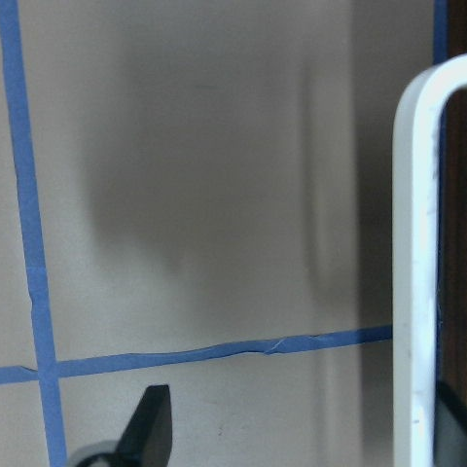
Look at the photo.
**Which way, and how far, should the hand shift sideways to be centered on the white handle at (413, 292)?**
Estimate: 3 centimetres right.

